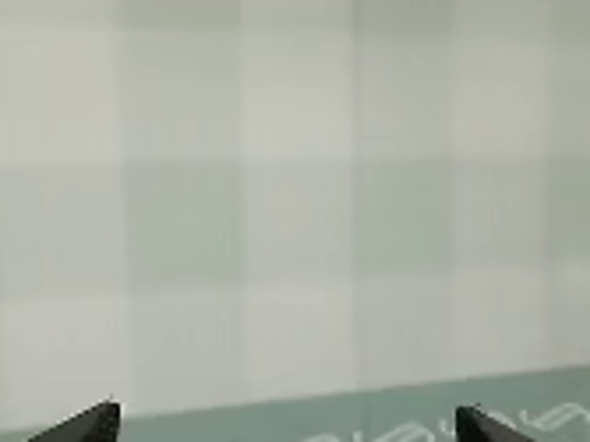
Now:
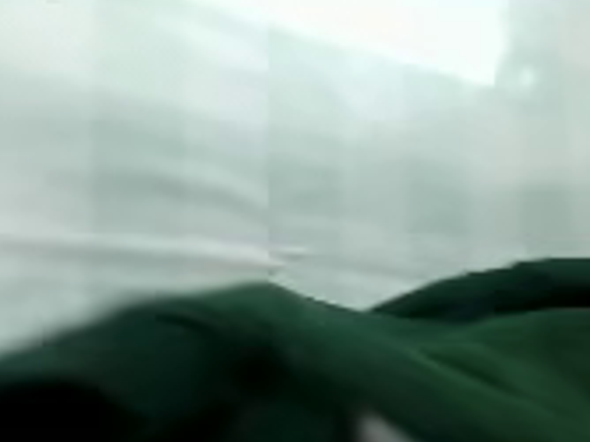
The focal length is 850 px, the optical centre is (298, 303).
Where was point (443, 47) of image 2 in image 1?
out of view
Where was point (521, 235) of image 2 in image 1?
out of view
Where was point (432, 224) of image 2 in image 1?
out of view
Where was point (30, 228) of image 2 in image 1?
out of view
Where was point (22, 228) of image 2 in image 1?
out of view
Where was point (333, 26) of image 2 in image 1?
out of view
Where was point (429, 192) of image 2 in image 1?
out of view
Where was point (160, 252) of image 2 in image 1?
out of view
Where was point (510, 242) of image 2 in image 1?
out of view
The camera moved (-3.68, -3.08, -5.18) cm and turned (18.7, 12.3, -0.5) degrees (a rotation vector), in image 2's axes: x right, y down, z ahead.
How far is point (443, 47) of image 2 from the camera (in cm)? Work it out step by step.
In image 1: out of view, so can't triangulate
Depth by eye ≈ 43.3 cm
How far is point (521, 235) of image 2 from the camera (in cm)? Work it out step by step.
In image 1: out of view, so can't triangulate
Depth by eye ≈ 44.0 cm
